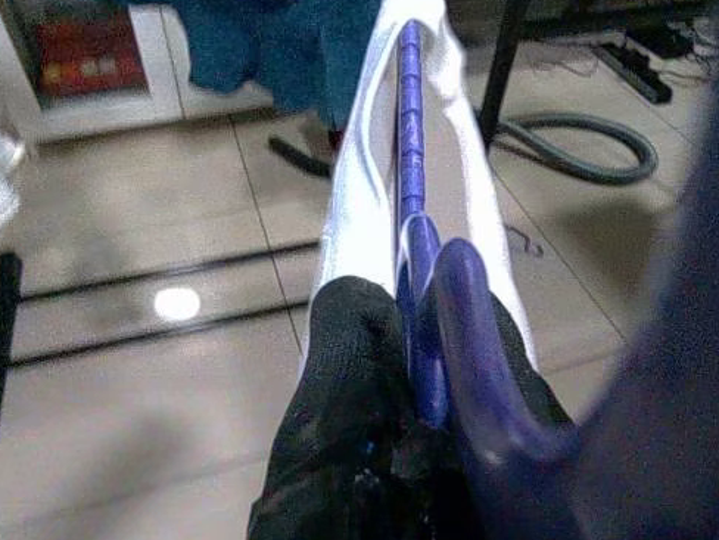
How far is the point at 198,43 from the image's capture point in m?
0.780

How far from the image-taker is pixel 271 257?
1.154m

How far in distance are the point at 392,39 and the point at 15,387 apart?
1005mm

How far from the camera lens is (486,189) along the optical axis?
14.6cm

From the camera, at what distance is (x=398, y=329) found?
7.9 centimetres

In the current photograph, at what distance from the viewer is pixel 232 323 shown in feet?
3.431

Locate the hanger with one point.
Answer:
(408, 149)

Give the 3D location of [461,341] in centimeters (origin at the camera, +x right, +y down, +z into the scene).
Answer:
(1.2, 0.8, 7.0)

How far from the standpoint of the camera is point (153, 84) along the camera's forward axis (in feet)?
4.504

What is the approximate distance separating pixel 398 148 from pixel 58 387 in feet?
3.204

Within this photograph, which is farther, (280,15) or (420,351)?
(280,15)

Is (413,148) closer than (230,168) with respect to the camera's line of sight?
Yes

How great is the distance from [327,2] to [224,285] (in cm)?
60.0

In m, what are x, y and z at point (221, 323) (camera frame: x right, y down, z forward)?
(-0.242, 0.093, 1.045)

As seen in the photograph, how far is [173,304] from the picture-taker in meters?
1.074

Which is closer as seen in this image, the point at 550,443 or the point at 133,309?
the point at 550,443

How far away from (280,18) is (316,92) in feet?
0.337

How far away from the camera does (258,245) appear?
1.176 meters
